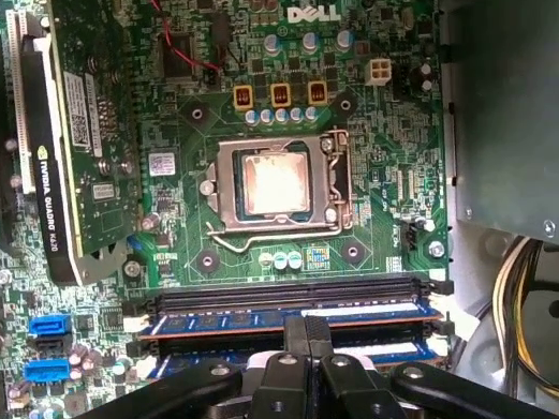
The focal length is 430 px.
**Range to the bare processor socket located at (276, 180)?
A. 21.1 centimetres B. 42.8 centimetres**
A.

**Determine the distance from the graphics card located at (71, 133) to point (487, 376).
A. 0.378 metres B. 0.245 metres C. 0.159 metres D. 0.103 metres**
B.

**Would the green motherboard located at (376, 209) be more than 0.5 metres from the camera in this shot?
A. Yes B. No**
B.

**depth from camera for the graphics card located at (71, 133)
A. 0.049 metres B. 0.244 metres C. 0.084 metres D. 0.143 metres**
D.

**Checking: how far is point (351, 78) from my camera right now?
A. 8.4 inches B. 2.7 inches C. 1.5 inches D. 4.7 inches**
A.

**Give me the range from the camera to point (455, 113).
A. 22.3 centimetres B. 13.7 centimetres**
A.

